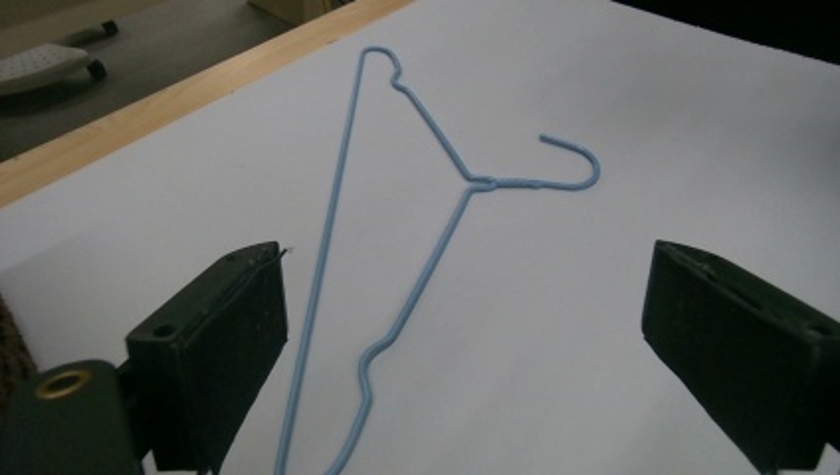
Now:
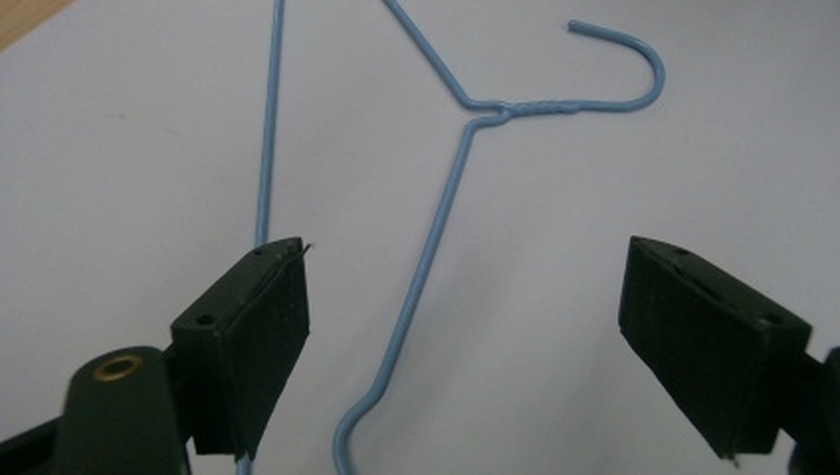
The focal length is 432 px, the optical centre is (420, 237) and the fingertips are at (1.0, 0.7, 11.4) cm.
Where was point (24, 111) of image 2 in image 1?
[177, 158]
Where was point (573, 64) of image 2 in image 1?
[540, 159]
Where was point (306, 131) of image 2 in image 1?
[360, 186]
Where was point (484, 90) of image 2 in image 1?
[480, 169]
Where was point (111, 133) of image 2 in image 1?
[233, 175]
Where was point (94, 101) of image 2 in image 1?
[223, 156]
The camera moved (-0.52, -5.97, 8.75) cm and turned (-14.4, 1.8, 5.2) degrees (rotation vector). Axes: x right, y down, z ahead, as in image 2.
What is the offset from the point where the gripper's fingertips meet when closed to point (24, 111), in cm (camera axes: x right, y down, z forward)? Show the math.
Match in image 1: (177, 158)
Lens distortion: small
Without the rotation = (177, 158) rotated by (14.4, -1.8, -5.2) degrees = (127, 61)
Parallax in x = 127 - 24 = 103 px
Pixels from centre = 127 - 420 = -293 px
Depth = (focal length * move right - pixels from centre * move ahead) / parallax = (432 * (-0.52) - (-293) * 8.75) / 103 = (-224.64 - (-2563.75)) / 103 = 2339.11 / 103 = 22.7 cm
Right of the camera ~ -21.0 cm
Down from the camera ~ -6.7 cm
From the fingertips = (right, down, depth) - fingertips = (-21.0, -6.7, 22.7) - (1.0, 0.7, 11.4) = (-22.0, -7.4, 11.3) cm
Between the fingers? no
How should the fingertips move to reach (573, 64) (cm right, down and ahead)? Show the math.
Match in image 1: (540, 159)
Lens distortion: small
Without the rotation = (540, 159) rotated by (14.4, -1.8, -5.2) degrees = (522, 29)
Parallax in x = 522 - 573 = -51 px
Pixels from centre = 522 - 420 = 102 px
Depth = (focal length * move right - pixels from centre * move ahead) / parallax = (432 * (-0.52) - 102 * 8.75) / (-51) = (-224.64 - 892.5) / (-51) = -1117.14 / (-51) = 21.9 cm
Right of the camera = (x - centre x) * depth / focal length = (573 - 420) * 21.9 / 432 = 7.8 cm
Down from the camera = (y - centre y) * depth / focal length = (64 - 237) * 21.9 / 432 = -8.8 cm
From the fingertips = (right, down, depth) - fingertips = (7.8, -8.8, 21.9) - (1.0, 0.7, 11.4) = (6.8, -9.5, 10.5) cm
Between the fingers? no
